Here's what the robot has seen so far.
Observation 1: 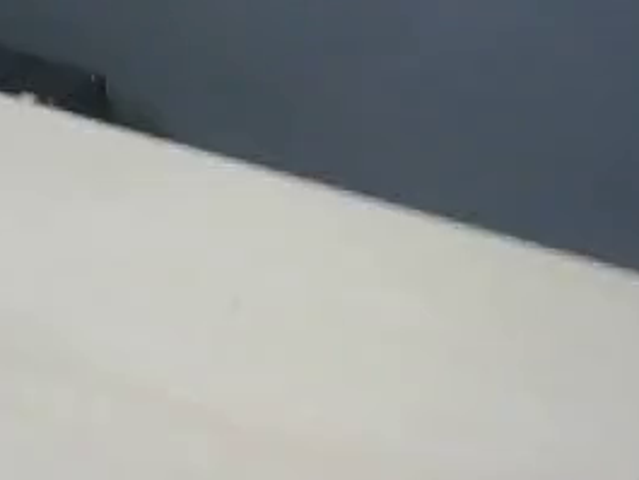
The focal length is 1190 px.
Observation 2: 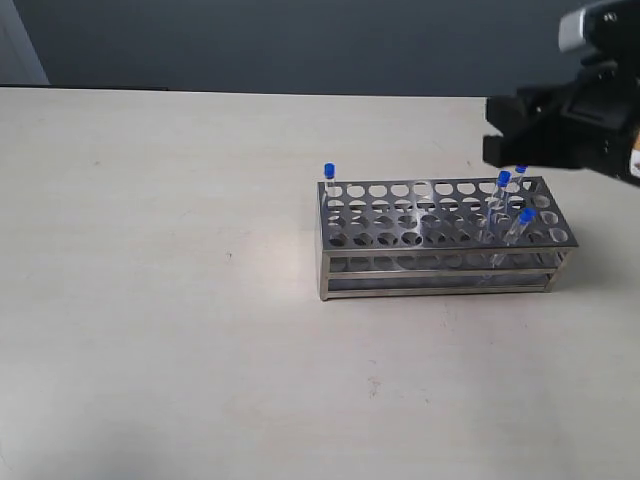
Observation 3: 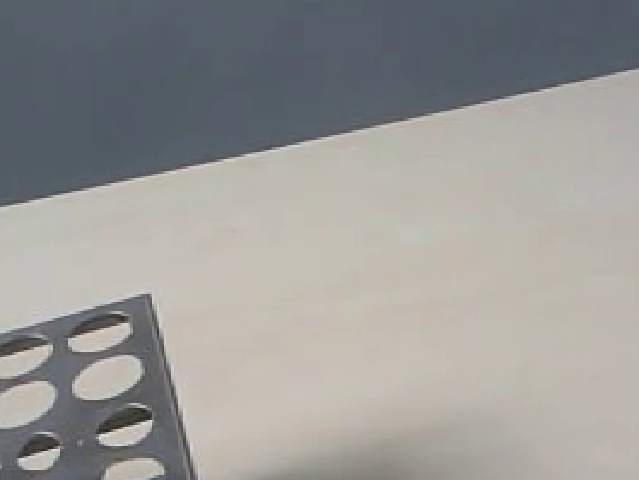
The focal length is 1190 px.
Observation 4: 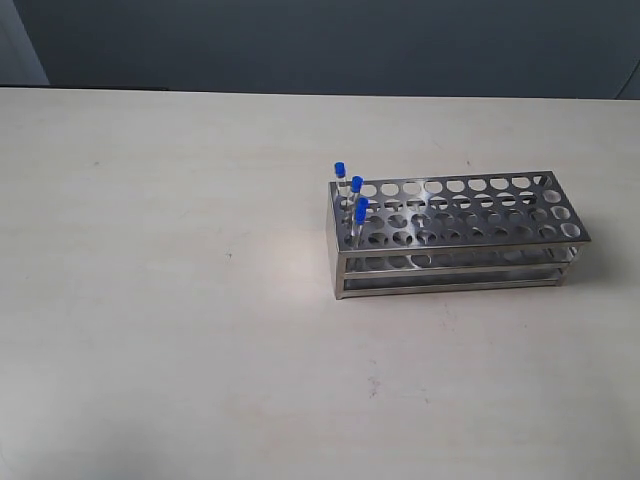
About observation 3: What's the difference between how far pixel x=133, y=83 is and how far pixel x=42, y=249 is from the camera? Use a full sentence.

The depth gap between pixel x=42, y=249 and the farther pixel x=133, y=83 is 35.1 cm.

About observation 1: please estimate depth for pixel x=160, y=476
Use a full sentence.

The distance between the lens and pixel x=160, y=476 is 44.1 cm.

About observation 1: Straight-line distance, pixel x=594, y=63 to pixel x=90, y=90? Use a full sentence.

The direct distance between pixel x=594, y=63 and pixel x=90, y=90 works out to 47.4 cm.

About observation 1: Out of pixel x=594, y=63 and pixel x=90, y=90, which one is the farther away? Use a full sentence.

Comparing pixel x=90, y=90 and pixel x=594, y=63, the more distant object is pixel x=90, y=90.

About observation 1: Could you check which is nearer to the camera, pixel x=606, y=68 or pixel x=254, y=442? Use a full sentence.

Looking at pixel x=606, y=68 and pixel x=254, y=442, the camera sits closer to pixel x=254, y=442.

